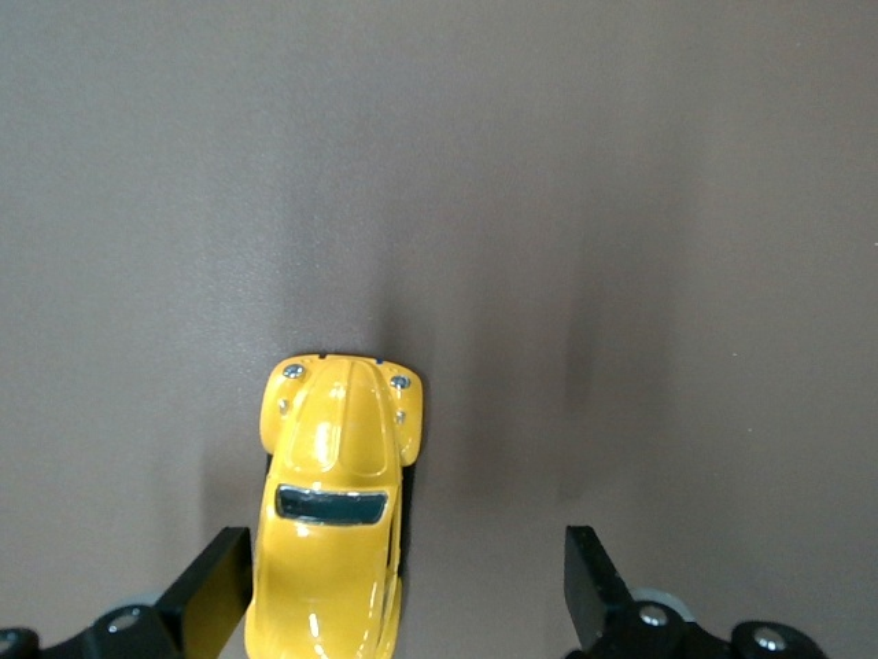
measured fingertip distance to the car (inches): 1.3
